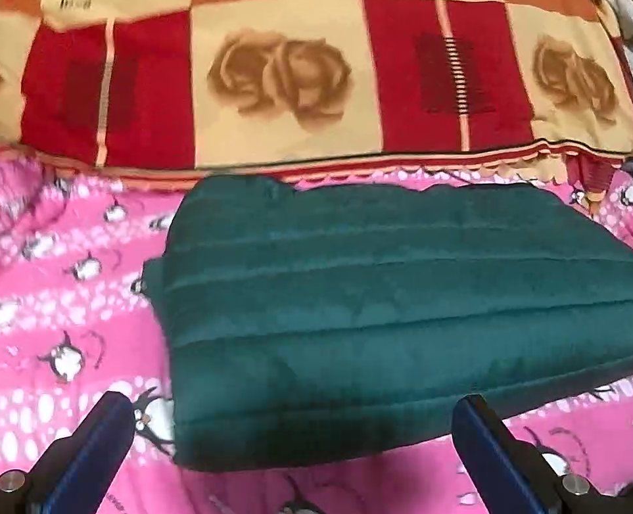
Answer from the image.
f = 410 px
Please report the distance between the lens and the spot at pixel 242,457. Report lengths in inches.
Around 7.9 inches.

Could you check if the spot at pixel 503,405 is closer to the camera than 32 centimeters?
Yes.

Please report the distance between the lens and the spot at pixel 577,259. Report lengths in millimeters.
Around 313 millimeters.

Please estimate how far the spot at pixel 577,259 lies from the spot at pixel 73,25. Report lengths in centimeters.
Around 74.4 centimeters.

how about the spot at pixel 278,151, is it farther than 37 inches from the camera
No.

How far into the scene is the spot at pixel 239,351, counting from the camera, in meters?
Around 0.217 meters.

